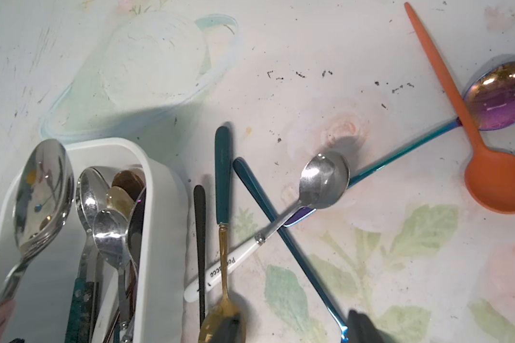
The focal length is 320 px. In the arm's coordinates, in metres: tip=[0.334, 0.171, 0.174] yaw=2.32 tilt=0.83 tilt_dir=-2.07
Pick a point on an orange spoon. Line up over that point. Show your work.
Orange spoon: at (500, 179)
Where the gripper would land: (359, 282)
Offset right in the image ≈ 0.102 m
Offset up in the image ≈ 0.065 m
Image right, in the arm's axes = (cos(yaw), sin(yaw)) = (cos(2.32), sin(2.32)) = (-0.681, 0.732)
Image up, in the arm's axes = (-sin(yaw), cos(yaw)) = (-0.732, -0.681)
Move = offset right × image right + offset up × image up = 0.102 × (-0.681, 0.732) + 0.065 × (-0.732, -0.681) = (-0.117, 0.030) m
Goal = tip + move = (0.334, 0.171) + (-0.117, 0.030) = (0.217, 0.201) m
Distance to move = √((-0.117)² + 0.030²) = 0.121 m
Lined up to begin with (within 0.02 m)? 0.121 ≥ 0.02, so no
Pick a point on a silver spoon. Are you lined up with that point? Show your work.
Silver spoon: at (324, 176)
Where the gripper would land: (359, 282)
Offset right in the image ≈ -0.020 m
Offset up in the image ≈ 0.073 m
Image right, in the arm's axes = (cos(yaw), sin(yaw)) = (cos(2.32), sin(2.32)) = (-0.681, 0.732)
Image up, in the arm's axes = (-sin(yaw), cos(yaw)) = (-0.732, -0.681)
Move = offset right × image right + offset up × image up = -0.020 × (-0.681, 0.732) + 0.073 × (-0.732, -0.681) = (-0.040, -0.064) m
Goal = tip + move = (0.334, 0.171) + (-0.040, -0.064) = (0.294, 0.107) m
Distance to move = √((-0.040)² + (-0.064)²) = 0.075 m
Lined up (within 0.02 m)? 0.075 ≥ 0.02, so no
